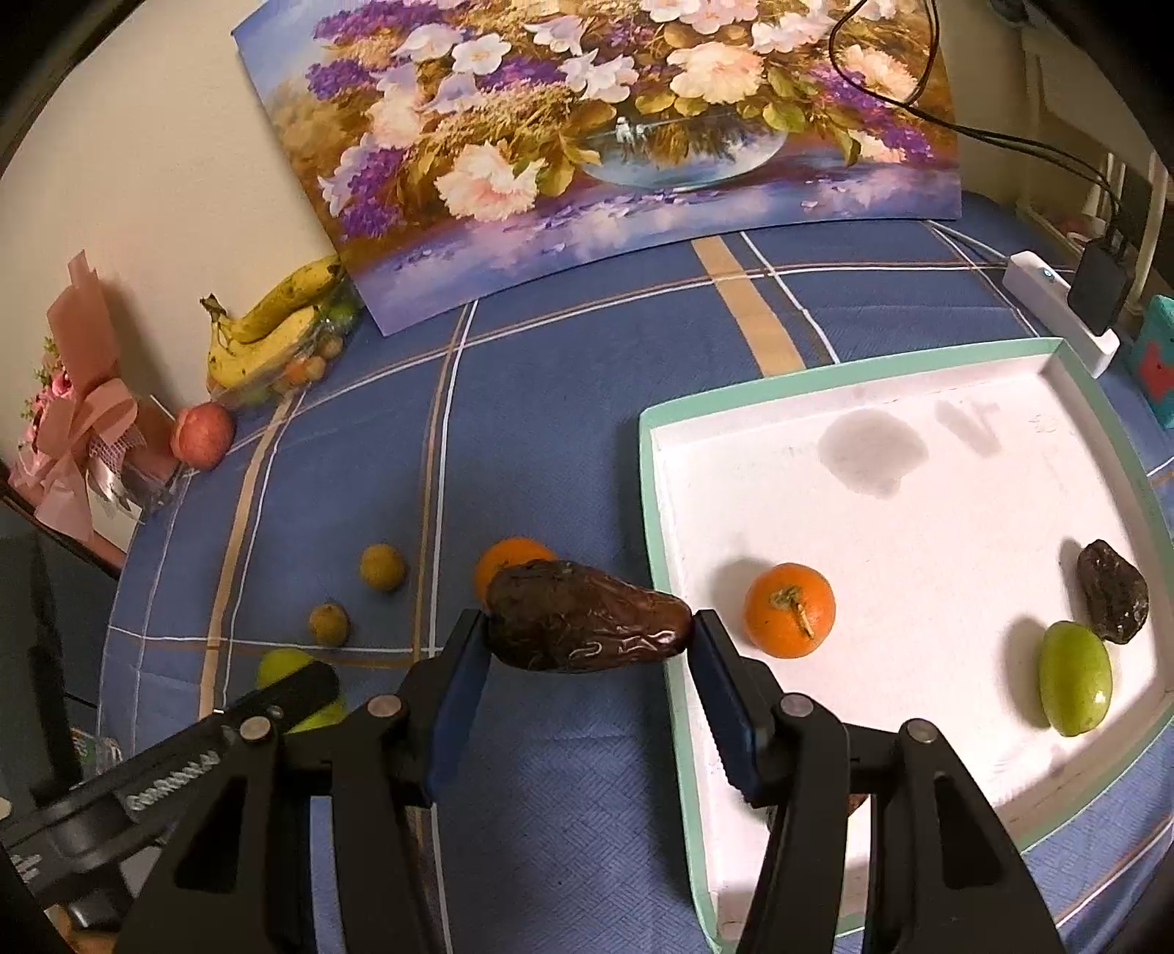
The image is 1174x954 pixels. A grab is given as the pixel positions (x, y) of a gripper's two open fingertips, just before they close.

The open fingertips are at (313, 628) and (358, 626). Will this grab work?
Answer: Yes

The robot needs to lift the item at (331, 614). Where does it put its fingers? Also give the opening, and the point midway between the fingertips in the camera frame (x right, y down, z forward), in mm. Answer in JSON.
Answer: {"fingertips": [[332, 686], [338, 572]], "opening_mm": 71, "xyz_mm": [-145, 72, 226]}

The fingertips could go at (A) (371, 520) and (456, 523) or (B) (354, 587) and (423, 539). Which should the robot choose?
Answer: B

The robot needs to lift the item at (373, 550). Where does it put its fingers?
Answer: [[370, 608], [409, 536]]

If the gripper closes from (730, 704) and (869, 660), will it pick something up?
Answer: No

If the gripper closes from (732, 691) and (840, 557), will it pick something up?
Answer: Yes

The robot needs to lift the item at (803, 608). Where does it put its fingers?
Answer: [[723, 586], [847, 649]]

